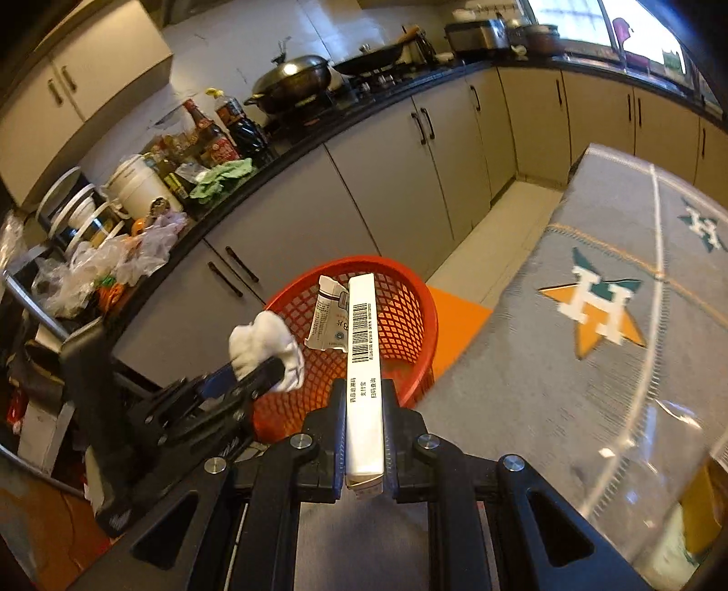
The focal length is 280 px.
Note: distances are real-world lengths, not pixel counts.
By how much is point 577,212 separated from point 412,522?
0.33m

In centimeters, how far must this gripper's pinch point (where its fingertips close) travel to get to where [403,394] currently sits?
6.4

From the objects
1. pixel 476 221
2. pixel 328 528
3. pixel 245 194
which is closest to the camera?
pixel 328 528

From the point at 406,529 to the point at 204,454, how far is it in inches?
4.98

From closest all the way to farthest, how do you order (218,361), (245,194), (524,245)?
(245,194) → (218,361) → (524,245)

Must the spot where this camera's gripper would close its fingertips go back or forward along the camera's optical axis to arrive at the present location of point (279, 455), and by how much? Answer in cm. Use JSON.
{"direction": "back", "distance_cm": 6.1}

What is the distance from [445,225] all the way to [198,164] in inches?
38.54

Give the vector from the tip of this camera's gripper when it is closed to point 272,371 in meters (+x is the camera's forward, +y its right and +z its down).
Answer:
(0.071, -0.066, 0.007)

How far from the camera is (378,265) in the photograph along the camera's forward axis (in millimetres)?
283

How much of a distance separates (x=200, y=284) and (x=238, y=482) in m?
0.66

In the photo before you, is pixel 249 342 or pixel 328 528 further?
pixel 249 342

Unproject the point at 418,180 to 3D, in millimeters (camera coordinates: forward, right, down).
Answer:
(905, 213, -479)

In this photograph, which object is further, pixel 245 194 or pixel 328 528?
pixel 245 194

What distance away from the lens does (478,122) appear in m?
0.96

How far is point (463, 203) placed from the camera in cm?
113.8

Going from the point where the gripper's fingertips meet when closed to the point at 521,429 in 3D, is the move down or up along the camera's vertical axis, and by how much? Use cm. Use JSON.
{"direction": "down", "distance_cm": 3.7}

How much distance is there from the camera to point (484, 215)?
51.11 inches

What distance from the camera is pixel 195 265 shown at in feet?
1.89

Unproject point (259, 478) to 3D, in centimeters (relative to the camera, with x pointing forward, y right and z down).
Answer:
(5.9, -2.6, 4.2)

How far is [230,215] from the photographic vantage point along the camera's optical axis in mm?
580

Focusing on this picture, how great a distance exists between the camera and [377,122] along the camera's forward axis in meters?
0.70

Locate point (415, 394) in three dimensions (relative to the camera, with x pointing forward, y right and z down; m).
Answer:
(0.185, 0.039, 0.056)

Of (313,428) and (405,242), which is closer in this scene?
(313,428)

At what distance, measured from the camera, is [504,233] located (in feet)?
3.92

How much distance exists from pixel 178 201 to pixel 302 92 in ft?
1.79

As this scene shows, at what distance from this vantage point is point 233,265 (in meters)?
0.64

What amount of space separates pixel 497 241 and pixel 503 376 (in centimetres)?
122.6
